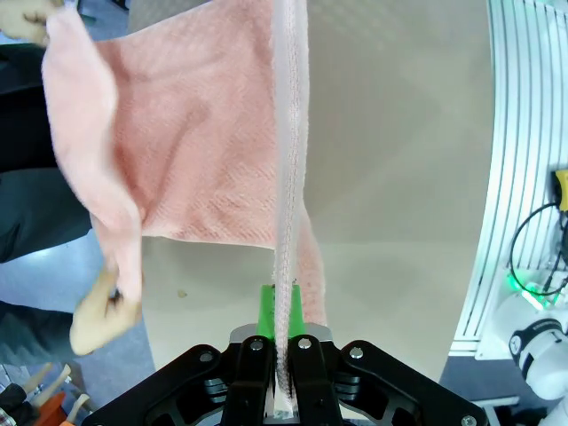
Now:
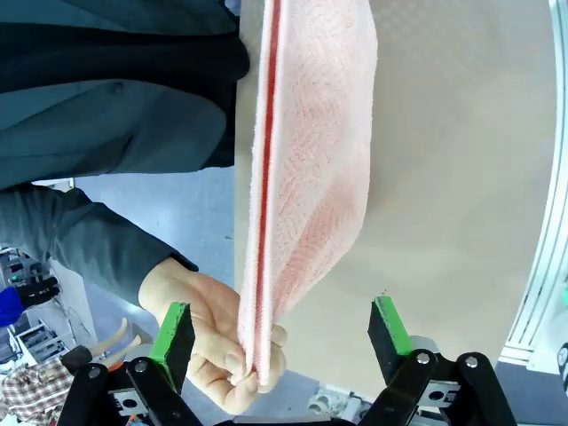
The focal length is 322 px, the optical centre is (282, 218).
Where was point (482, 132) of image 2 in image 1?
[408, 119]
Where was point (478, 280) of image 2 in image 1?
[416, 282]
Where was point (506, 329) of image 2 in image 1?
[454, 327]
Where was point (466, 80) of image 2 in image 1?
[388, 61]
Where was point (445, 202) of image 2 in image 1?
[369, 201]
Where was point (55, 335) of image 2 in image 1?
out of view
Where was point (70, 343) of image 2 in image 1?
[4, 380]
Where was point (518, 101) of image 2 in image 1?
[449, 82]
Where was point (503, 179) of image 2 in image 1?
[436, 170]
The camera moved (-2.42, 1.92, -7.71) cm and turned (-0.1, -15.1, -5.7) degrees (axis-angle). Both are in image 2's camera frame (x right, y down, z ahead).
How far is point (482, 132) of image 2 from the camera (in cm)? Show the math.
Match in image 1: (408, 119)
Lens distortion: too large to triangulate
Depth ~ 42.9 cm
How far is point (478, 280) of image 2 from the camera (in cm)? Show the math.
Match in image 1: (416, 282)
Lens distortion: too large to triangulate
Depth ~ 47.9 cm
